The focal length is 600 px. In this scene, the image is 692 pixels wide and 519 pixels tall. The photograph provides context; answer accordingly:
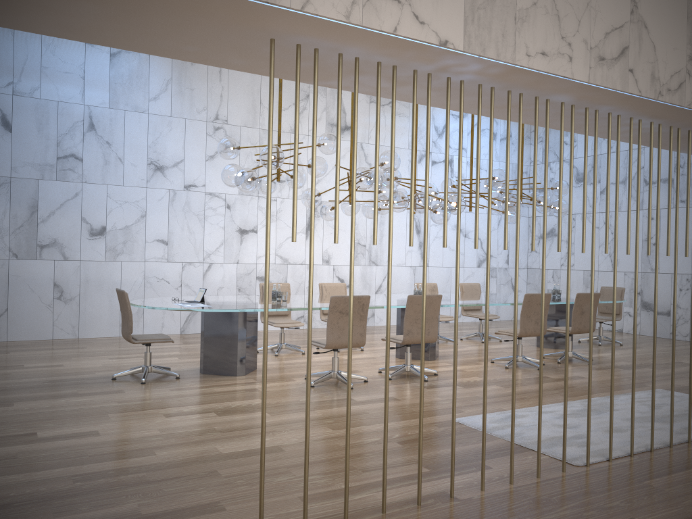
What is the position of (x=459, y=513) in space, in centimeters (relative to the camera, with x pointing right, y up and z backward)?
(62, -140, -330)

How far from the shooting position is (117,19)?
2.85m

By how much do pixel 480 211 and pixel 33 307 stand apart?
30.6 feet

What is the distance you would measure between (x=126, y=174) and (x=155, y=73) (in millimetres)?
1802

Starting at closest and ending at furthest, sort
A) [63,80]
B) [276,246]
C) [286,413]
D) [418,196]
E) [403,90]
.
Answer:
[403,90] → [286,413] → [418,196] → [63,80] → [276,246]

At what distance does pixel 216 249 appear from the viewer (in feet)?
35.2

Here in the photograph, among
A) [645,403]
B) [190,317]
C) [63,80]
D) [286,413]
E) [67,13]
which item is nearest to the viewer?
[67,13]

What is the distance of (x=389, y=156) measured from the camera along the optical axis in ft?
24.6

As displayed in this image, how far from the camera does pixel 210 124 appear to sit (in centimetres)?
1063

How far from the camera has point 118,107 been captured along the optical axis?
388 inches

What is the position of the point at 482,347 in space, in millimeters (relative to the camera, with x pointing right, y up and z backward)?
(2202, -1426, -9690)

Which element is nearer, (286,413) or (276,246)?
(286,413)

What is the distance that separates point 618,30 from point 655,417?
347cm

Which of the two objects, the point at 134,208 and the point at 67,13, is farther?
the point at 134,208

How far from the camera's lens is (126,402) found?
558 centimetres

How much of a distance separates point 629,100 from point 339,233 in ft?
26.9

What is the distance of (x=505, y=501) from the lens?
3.49m

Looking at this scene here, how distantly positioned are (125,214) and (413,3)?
8025 millimetres

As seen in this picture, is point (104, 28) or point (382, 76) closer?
point (104, 28)

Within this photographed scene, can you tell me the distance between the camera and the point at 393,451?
4335 millimetres

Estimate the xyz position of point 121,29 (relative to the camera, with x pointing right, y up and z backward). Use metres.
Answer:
(-1.11, 1.14, -2.97)

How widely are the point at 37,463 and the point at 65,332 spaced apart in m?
6.10

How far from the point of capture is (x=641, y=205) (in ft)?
39.4
